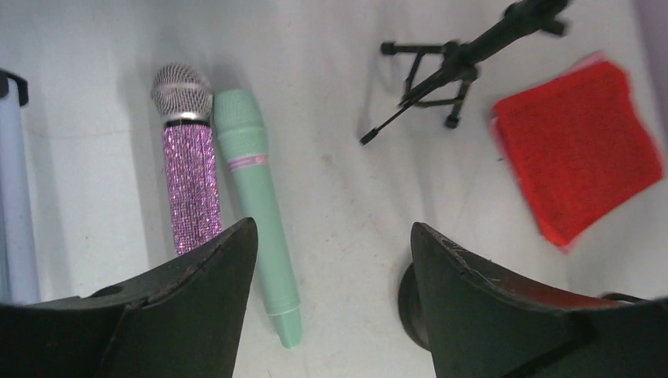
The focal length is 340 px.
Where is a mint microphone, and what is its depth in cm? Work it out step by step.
Position in the image: (237, 117)
Edges: (229, 90), (299, 342)
Size in pixels = √((299 − 229)² + (342 − 90)²) = 262 px
Actual size ≈ 23.2 cm
Distance from the camera = focal length × actual size / size in pixels = 340 × 23.2 / 262 = 30.1 cm
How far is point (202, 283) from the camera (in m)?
0.090
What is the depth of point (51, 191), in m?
0.273
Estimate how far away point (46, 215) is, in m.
0.270
